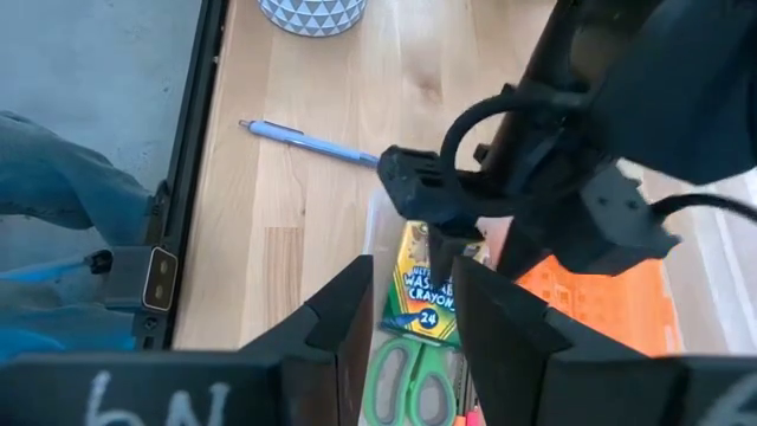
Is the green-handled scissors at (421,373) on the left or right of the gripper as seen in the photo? Right.
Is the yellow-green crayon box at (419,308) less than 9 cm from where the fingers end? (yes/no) No.
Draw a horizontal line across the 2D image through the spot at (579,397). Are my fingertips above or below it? Above.
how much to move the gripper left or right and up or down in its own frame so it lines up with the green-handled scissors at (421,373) 0.025 m right and 0.179 m down.
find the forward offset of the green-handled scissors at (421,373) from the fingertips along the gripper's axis 0.154 m.
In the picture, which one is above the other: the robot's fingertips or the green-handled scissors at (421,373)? The robot's fingertips.
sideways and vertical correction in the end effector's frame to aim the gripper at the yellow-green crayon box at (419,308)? 0.022 m right and 0.122 m down.
